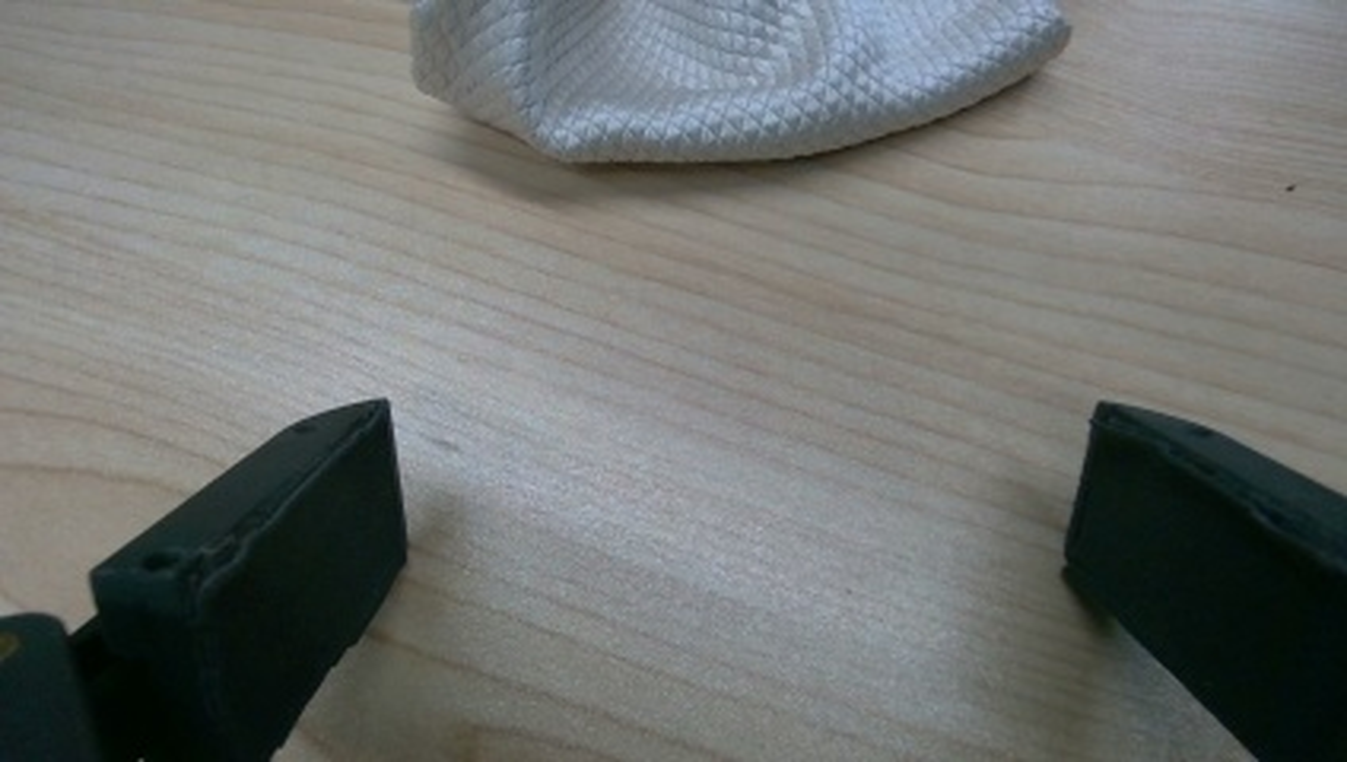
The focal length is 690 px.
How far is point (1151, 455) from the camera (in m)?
0.07
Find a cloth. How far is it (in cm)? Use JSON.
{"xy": [732, 74], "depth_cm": 13.0}
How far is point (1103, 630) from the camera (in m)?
0.09
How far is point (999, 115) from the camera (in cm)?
13.2
